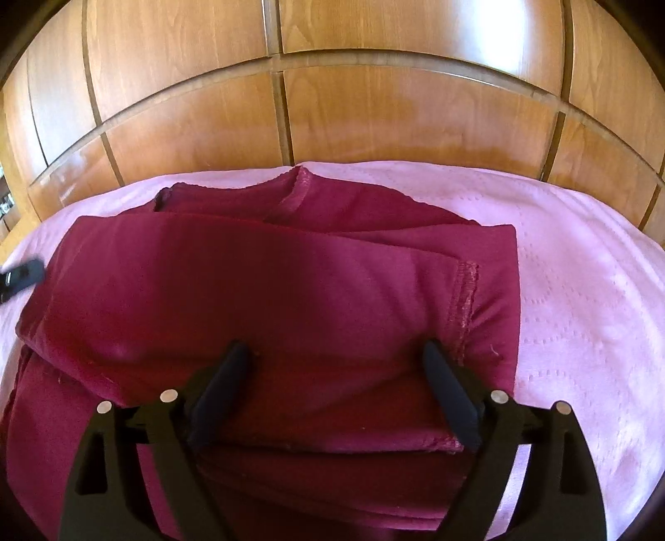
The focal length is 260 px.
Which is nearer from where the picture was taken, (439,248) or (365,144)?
(439,248)

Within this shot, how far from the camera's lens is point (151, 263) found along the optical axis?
0.433ft

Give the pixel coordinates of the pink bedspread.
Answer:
(582, 291)

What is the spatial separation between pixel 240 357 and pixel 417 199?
188 millimetres

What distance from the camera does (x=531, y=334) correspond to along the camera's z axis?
0.120 metres

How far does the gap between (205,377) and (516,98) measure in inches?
16.00

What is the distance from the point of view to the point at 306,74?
0.242m

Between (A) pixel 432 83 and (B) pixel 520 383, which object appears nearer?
(B) pixel 520 383

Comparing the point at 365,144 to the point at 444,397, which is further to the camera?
the point at 365,144

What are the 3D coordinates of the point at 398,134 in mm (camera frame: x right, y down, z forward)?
(88, -188, 290)

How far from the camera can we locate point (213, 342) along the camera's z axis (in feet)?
0.381

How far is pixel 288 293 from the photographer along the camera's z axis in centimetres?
12.2

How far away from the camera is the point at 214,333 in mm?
118

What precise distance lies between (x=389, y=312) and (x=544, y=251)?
0.552ft

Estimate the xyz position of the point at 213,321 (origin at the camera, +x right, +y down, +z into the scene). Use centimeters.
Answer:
(-6.0, 2.2, 12.1)

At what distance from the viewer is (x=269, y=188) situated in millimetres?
202

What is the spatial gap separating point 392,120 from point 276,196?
199 millimetres

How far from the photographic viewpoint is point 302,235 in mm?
132
